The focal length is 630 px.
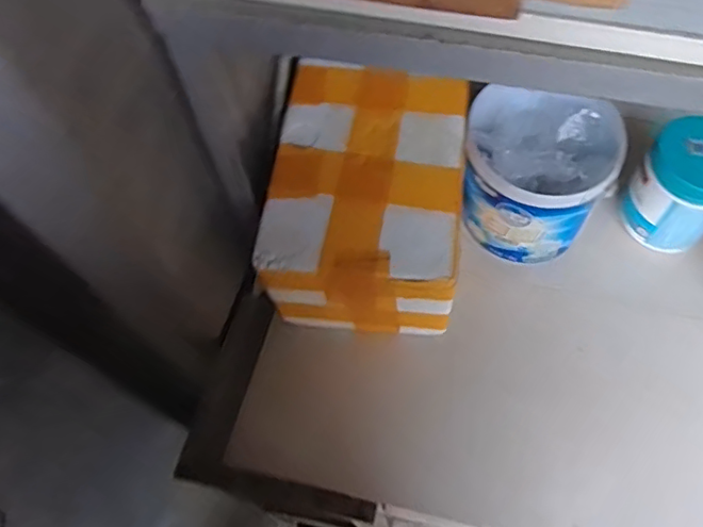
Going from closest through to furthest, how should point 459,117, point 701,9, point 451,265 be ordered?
point 701,9, point 451,265, point 459,117

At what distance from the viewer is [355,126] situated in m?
0.596

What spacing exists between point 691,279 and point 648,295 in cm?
5.5

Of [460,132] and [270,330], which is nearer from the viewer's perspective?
[460,132]

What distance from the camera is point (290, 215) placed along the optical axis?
0.561m

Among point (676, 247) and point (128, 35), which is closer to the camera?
point (128, 35)

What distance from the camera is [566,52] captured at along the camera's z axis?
336 millimetres

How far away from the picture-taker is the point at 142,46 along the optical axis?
1.322ft

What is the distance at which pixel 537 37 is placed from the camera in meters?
0.331

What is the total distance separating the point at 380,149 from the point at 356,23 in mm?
237

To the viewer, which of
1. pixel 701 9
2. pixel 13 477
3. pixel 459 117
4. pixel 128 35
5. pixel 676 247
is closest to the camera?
pixel 701 9

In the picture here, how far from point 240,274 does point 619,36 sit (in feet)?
1.436

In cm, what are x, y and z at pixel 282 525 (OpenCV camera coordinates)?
(-10.3, 42.4, 113.7)

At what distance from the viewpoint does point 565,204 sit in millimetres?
575

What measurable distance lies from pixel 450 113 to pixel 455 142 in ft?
0.110

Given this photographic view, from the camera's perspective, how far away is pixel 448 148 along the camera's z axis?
1.898 feet

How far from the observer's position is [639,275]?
0.661 metres

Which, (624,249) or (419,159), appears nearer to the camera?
(419,159)

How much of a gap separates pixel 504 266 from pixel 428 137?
0.607 feet

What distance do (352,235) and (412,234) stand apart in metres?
0.053

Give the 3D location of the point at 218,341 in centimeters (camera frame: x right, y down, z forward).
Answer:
(-12.7, 7.2, 66.8)

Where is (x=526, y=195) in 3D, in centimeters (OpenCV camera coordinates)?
(16.9, -6.7, 57.9)

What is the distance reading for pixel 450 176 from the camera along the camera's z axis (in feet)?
1.873
